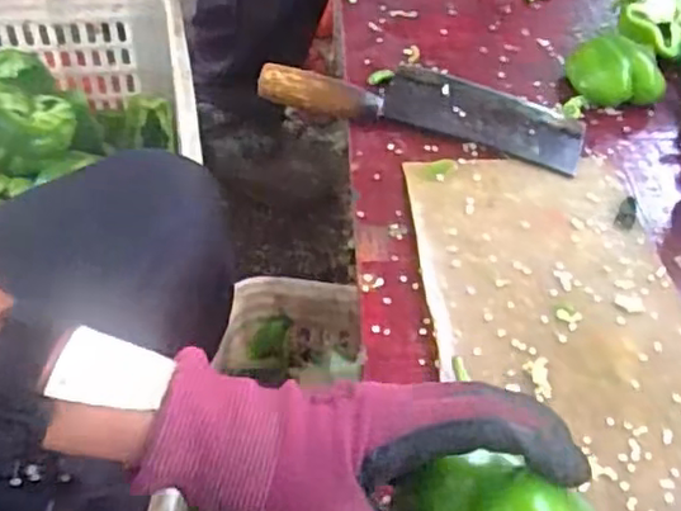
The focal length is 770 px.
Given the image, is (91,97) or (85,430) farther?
(91,97)

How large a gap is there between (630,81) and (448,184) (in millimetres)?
186

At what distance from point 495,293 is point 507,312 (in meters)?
0.017

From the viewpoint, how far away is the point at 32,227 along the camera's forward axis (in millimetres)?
454

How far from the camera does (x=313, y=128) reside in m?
1.046

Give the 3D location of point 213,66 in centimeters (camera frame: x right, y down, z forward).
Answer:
(-14.1, -21.5, 87.1)

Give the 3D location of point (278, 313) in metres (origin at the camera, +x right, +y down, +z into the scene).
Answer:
(-0.047, 0.044, 0.622)

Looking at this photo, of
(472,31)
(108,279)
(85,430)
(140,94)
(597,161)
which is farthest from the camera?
(140,94)

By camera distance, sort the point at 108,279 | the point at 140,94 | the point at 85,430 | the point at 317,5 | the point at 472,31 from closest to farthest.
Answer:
the point at 85,430
the point at 108,279
the point at 472,31
the point at 317,5
the point at 140,94

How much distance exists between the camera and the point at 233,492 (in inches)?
12.45

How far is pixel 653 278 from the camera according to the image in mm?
517

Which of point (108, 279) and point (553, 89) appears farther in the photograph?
point (553, 89)

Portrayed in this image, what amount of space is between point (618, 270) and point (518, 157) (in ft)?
0.395

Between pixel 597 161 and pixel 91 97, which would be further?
pixel 91 97

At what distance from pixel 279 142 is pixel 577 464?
0.700 meters

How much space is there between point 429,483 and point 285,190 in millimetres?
666

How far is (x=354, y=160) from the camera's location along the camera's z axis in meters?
0.585

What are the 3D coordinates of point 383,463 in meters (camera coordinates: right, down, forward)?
(0.018, 0.083, 0.318)

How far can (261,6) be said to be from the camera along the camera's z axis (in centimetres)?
78.1

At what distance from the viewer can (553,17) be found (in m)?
0.694

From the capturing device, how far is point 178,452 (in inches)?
12.48

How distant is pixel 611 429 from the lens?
45.3 cm

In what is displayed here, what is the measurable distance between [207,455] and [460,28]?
48.9 cm
